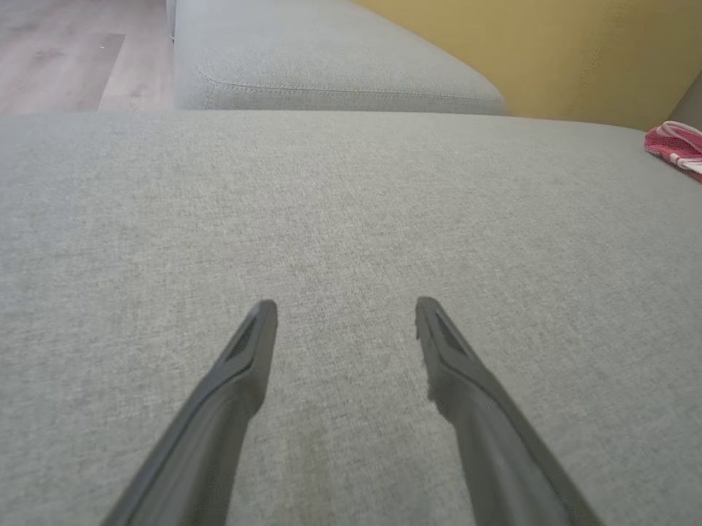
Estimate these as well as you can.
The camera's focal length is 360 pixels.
distance camera the point at (199, 280)

about 14.3 centimeters

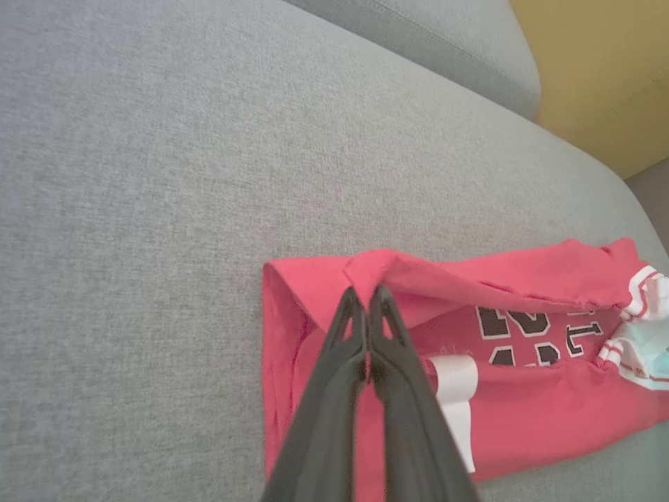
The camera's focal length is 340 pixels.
distance camera the point at (373, 75)

about 29.5 centimeters

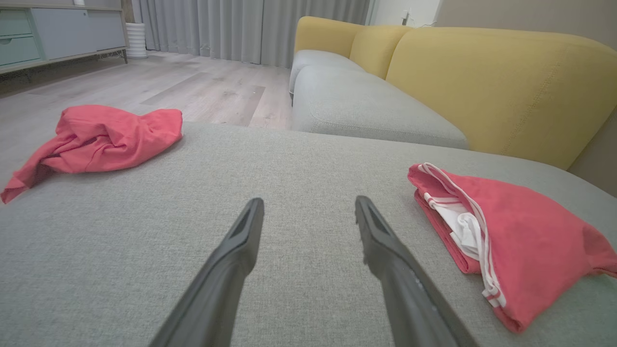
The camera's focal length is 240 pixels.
distance camera the crumpled garment at (101, 140)

about 28.7 centimeters

